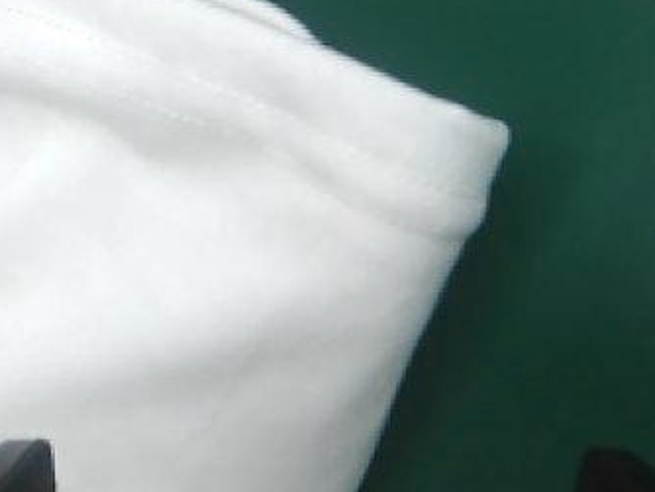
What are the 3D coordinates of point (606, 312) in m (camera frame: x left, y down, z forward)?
(-0.046, 0.011, 0.160)

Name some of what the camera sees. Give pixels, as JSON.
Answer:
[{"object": "T-shirt", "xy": [71, 285]}]

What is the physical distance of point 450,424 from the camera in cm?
17.6

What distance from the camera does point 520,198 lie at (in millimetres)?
168

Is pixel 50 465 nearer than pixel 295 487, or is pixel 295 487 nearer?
pixel 50 465

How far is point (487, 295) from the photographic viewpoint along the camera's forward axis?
6.75 inches

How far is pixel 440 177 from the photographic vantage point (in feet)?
0.514

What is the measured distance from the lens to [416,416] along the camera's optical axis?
180mm

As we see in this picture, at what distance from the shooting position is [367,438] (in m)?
0.178

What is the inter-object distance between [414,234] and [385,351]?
2.3 cm

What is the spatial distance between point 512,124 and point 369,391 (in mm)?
53

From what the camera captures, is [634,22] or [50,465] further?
[634,22]

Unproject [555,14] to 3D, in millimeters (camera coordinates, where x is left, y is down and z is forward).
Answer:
(-38, -39, 165)

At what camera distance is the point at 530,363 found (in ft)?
0.549

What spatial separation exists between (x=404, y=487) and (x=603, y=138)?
7.3cm

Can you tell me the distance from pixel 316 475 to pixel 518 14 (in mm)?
90

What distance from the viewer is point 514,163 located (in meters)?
0.169
